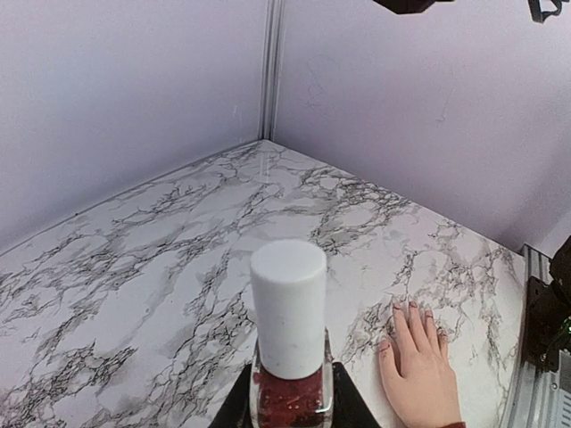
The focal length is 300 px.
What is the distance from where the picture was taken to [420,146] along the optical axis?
0.598 meters

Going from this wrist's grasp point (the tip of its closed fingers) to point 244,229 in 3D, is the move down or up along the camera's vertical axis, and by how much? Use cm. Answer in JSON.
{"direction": "up", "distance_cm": 3.7}

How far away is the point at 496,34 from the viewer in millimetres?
395

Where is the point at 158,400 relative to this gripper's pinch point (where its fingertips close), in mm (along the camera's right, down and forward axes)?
(-134, 128, 152)

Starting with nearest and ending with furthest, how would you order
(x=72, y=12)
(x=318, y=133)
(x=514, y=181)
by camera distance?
(x=72, y=12) < (x=514, y=181) < (x=318, y=133)

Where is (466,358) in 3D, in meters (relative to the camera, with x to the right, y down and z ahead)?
(0.219, 0.173, 0.307)

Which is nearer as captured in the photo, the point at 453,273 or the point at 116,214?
the point at 453,273

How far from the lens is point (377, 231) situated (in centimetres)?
50.6

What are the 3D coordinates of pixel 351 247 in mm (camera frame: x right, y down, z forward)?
(96, 43, 467)

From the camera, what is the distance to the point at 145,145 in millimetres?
568

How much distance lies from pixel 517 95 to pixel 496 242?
0.293m

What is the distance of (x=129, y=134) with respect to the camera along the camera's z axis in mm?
526

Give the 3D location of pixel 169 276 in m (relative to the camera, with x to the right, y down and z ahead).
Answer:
(-0.164, 0.077, 0.382)

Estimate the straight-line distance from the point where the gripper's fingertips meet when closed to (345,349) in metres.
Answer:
0.253

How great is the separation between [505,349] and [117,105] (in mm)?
751

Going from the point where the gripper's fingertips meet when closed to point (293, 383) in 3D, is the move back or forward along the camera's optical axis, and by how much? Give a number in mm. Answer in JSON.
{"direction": "back", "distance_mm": 29}

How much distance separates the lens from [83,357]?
0.864ft

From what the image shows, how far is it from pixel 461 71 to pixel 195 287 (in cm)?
59.9

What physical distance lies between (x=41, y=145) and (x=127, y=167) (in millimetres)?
192

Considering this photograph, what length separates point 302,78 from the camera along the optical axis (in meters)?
0.705

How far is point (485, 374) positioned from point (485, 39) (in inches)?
21.94

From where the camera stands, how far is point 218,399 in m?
0.258

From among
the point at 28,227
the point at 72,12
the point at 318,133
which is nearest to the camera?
the point at 72,12

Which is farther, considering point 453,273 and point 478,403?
point 453,273

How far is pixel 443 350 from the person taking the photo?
30.2 centimetres

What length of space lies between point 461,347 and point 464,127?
42.3cm

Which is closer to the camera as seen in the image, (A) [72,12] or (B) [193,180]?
(A) [72,12]
